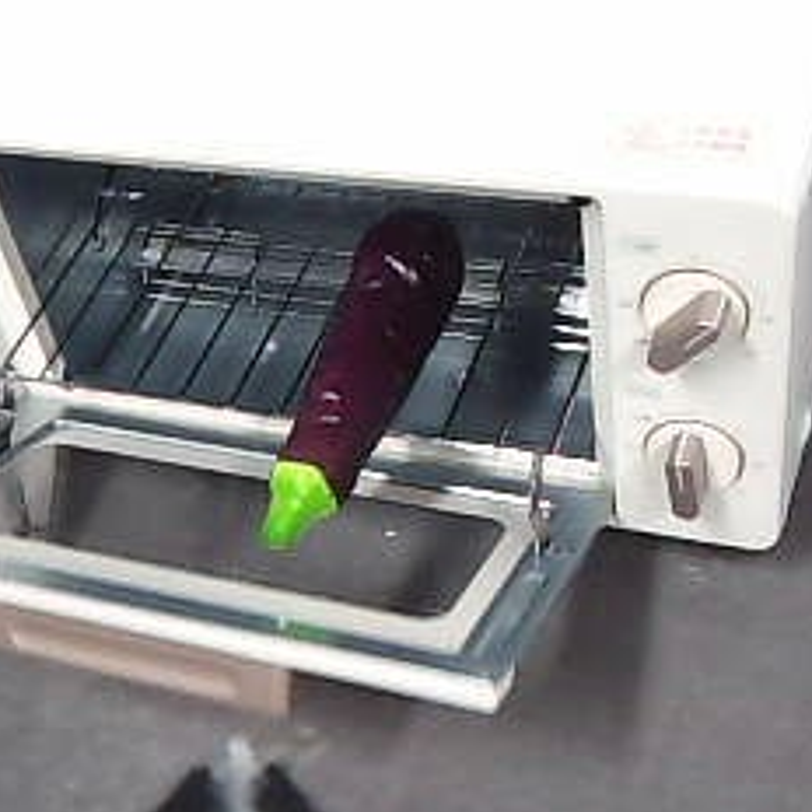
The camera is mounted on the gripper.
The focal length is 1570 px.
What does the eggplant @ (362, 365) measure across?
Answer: 3.8 cm
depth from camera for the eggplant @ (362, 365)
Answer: 60.8 cm
